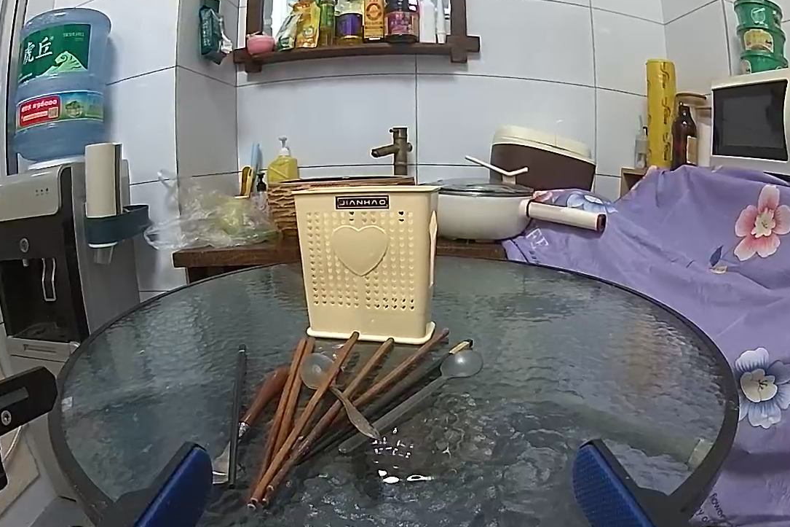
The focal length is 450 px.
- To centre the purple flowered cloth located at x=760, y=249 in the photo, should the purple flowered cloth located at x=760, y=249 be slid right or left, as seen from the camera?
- left
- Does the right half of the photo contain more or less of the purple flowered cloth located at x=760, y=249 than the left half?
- more
